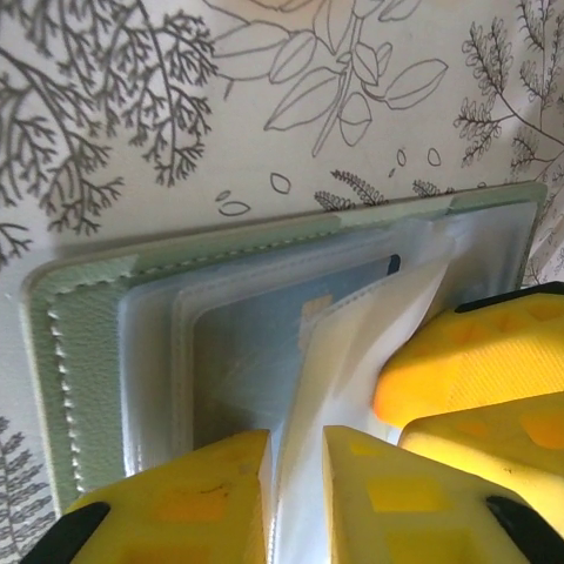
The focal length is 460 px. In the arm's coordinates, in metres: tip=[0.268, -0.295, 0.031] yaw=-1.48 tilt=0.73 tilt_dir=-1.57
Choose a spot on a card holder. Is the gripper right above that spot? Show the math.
Card holder: pixel (75, 346)
Going straight down, the gripper lands at: (267, 422)
Error right in the picture ≈ -0.031 m
Error up in the picture ≈ 0.034 m
Picture right, in the arm's axes = (cos(yaw), sin(yaw)) = (cos(-1.48), sin(-1.48)) = (0.091, -0.996)
Picture up, in the arm's axes = (-sin(yaw), cos(yaw)) = (0.996, 0.091)
Move = error right * picture right + error up * picture up = -0.031 * (0.091, -0.996) + 0.034 * (0.996, 0.091) = (0.031, 0.034) m
New position = tip + move = (0.268, -0.295) + (0.031, 0.034) = (0.299, -0.261) m
Distance to move = sqrt(0.031^2 + 0.034^2) = 0.046 m
Lined up (within 0.02 m)? 0.046 >= 0.02, so no
